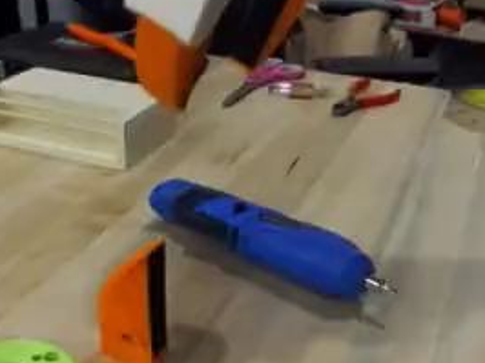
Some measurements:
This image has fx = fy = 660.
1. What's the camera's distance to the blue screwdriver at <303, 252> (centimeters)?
47.6 cm
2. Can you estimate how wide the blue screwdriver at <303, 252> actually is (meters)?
0.041 m
